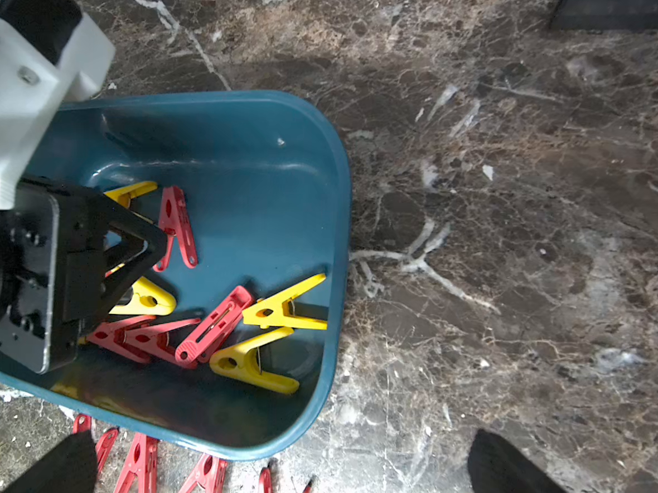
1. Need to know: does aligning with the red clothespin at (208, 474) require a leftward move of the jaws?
yes
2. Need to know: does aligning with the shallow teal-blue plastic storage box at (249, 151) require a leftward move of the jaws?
yes
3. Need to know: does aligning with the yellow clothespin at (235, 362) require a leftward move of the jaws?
yes
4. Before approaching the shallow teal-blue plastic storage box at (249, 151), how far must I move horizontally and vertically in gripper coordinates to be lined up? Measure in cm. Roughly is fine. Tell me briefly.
Go 2 cm to the left and 2 cm up.
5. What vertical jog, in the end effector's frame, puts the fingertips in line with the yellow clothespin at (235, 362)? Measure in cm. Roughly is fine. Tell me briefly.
It's 9 cm down in the gripper's frame.
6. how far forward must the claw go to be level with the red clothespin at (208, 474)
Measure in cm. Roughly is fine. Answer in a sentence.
For the fingertips to be even with the red clothespin at (208, 474), the arm must advance 8 cm.
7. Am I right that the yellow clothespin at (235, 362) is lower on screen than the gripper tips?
No.
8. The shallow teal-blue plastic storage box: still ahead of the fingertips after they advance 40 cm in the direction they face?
no
